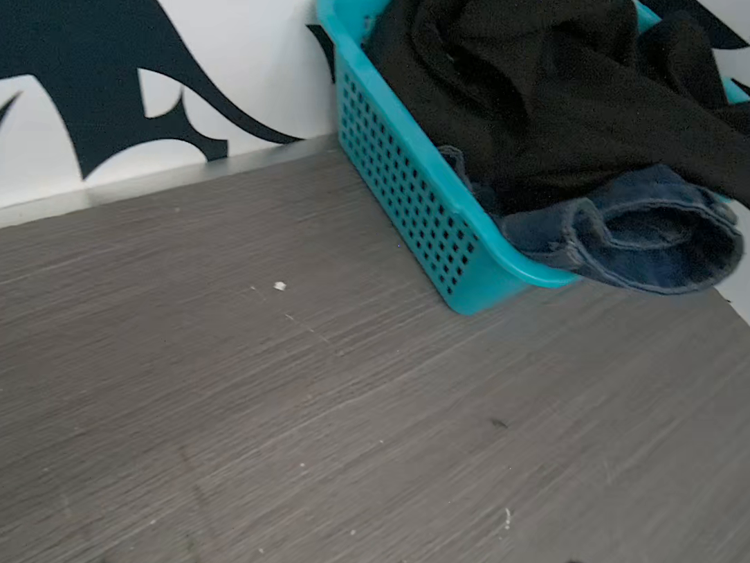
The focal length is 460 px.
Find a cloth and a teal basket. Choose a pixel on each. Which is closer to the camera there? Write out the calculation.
Cloth: at (650, 235), depth ≈ 26.9 cm
Teal basket: at (479, 270), depth ≈ 30.8 cm
Depths: 26.9 < 30.8
Answer: cloth
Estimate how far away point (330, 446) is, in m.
0.299
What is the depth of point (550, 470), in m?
0.325
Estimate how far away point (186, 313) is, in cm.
32.3
